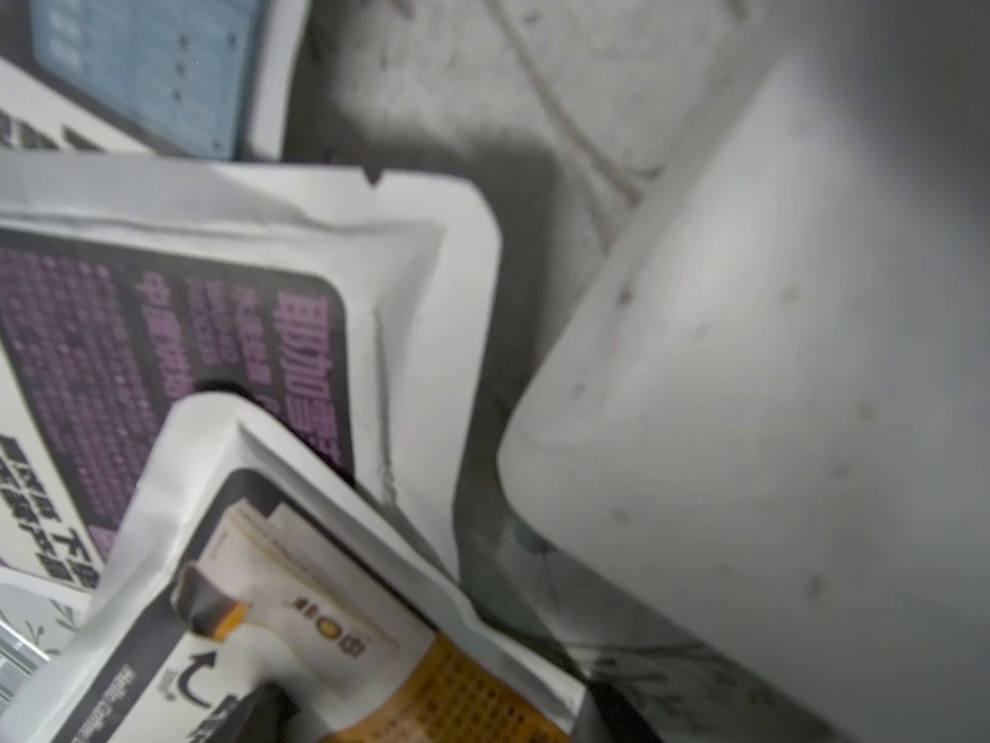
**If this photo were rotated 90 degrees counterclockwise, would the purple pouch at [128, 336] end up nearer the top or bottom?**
Bottom

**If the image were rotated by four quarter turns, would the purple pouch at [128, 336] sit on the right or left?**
Left

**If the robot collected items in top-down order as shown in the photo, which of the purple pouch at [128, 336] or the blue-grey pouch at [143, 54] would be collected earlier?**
The blue-grey pouch

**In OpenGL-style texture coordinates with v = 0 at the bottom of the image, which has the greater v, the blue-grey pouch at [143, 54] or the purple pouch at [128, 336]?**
The blue-grey pouch

